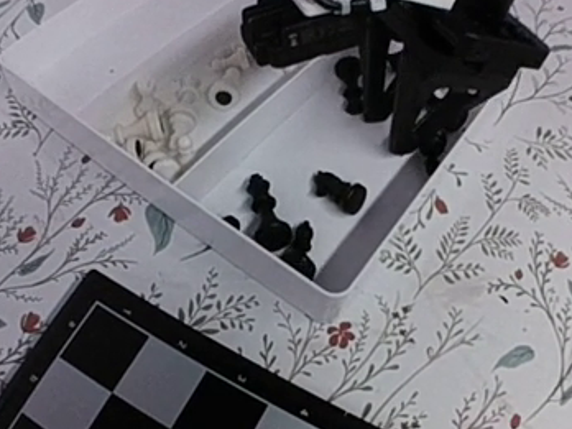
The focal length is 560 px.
The surface at column 342, row 285 and the surface at column 521, row 30 sit about 6.4 in from each other.
The range from the camera to the surface at column 133, row 53 is 14.6 in.
The camera sees the surface at column 370, row 23 at a depth of 10.7 in.
Looking through the camera, the surface at column 321, row 48 is about 9.7 in away.
The camera depth at the surface at column 521, row 30 is 10.3 in.
Measured from the camera, the surface at column 227, row 81 is 14.0 in away.
